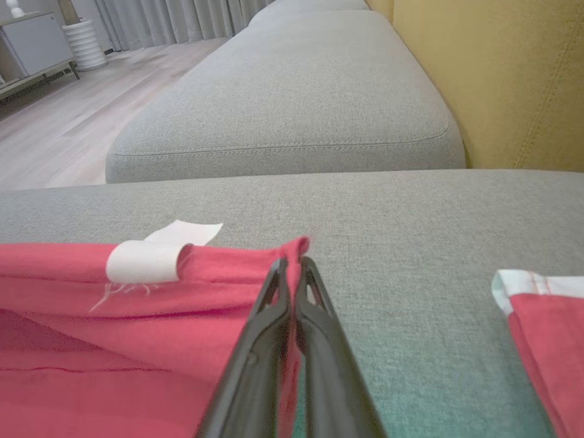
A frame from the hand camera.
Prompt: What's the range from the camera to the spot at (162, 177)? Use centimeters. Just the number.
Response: 44.6

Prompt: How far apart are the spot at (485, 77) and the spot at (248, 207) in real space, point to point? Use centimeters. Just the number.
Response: 37.5

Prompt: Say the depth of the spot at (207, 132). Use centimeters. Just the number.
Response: 44.4

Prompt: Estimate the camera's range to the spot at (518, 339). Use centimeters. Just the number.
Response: 11.1

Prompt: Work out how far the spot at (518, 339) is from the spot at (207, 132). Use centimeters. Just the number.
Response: 42.9

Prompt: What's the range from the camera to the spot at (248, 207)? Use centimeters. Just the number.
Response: 23.9

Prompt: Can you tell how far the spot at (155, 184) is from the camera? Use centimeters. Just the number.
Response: 30.1

